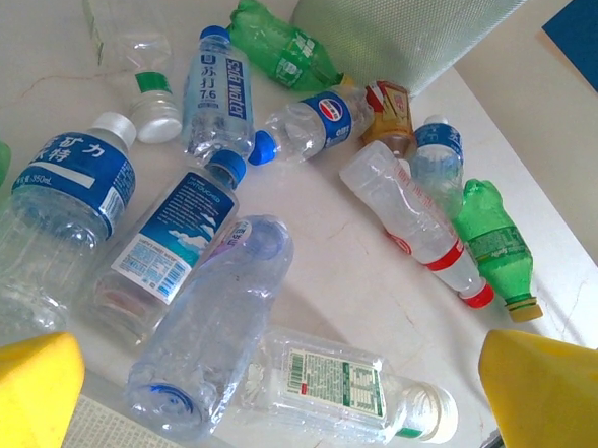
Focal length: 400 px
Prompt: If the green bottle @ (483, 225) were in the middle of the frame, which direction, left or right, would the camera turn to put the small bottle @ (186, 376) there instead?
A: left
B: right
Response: A: left

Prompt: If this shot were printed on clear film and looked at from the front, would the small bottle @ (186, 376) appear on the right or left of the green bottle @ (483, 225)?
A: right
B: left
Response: B: left

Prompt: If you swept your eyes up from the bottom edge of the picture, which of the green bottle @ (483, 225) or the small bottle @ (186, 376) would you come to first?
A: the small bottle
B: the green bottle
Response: A: the small bottle

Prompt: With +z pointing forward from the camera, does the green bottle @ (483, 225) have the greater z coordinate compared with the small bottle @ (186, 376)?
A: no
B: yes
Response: B: yes

